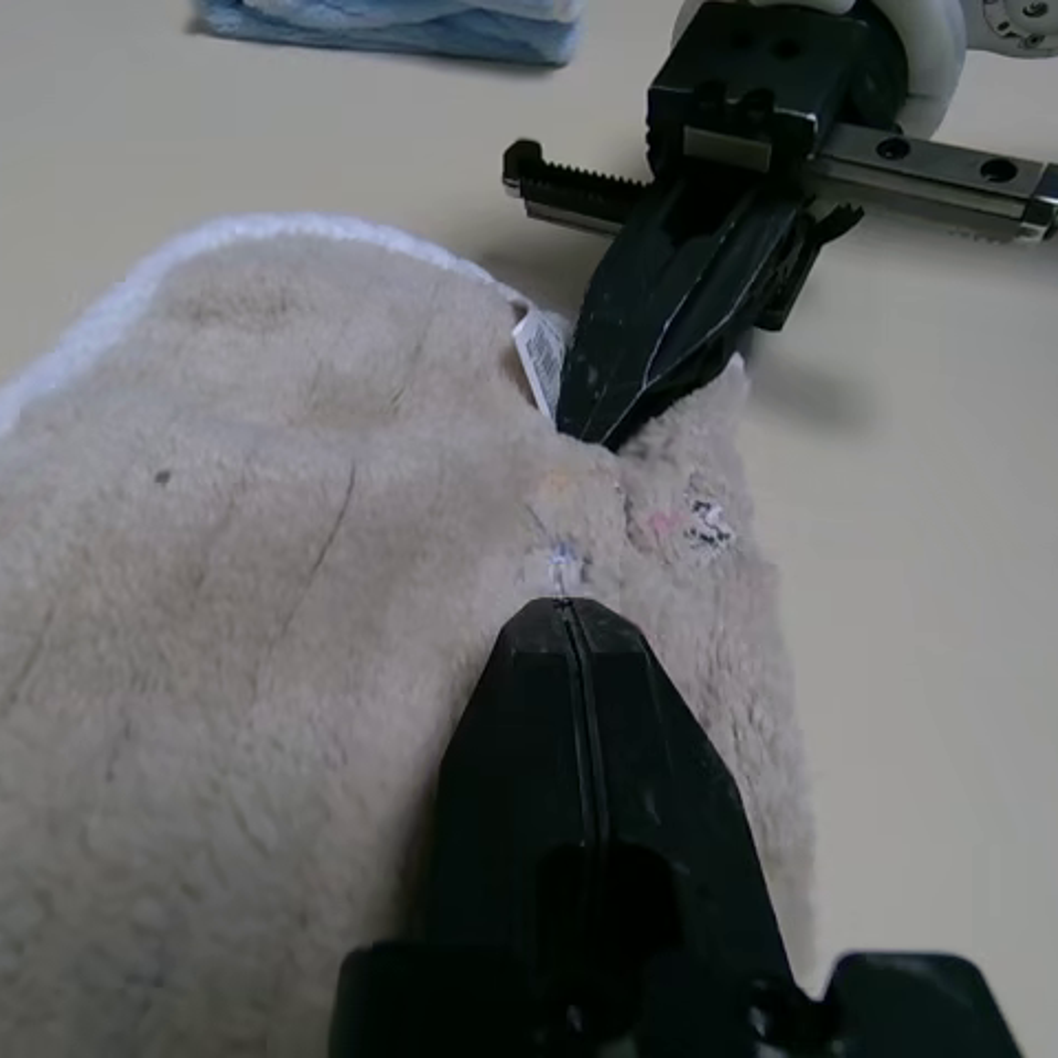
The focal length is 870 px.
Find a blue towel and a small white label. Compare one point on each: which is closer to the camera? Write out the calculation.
Blue towel: pixel (510, 31), depth ≈ 35.6 cm
Small white label: pixel (545, 336), depth ≈ 21.2 cm
Comparison: 21.2 < 35.6
Closer to the camera: small white label
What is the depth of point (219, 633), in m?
0.16
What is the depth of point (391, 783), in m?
0.14
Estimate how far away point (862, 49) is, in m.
0.18
